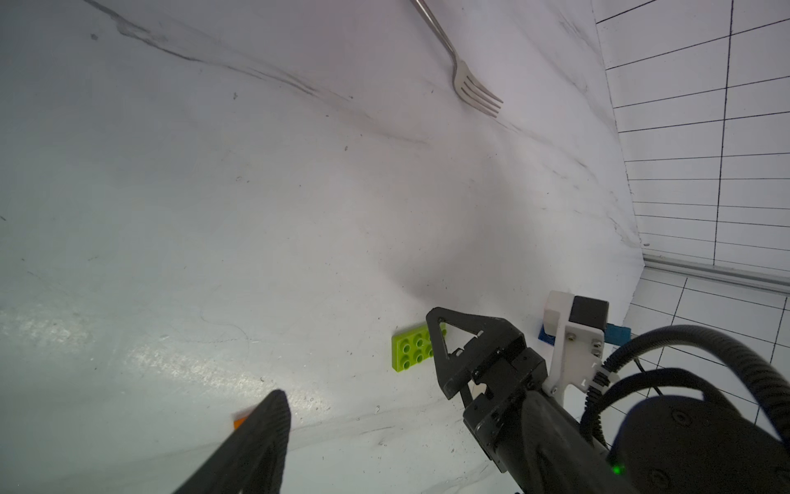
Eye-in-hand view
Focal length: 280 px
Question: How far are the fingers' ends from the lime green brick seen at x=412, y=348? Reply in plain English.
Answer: The gap is 7.5 inches.

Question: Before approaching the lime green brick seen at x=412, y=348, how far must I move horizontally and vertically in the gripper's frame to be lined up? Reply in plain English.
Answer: The gripper should go 0.2 inches right and 4.9 inches down.

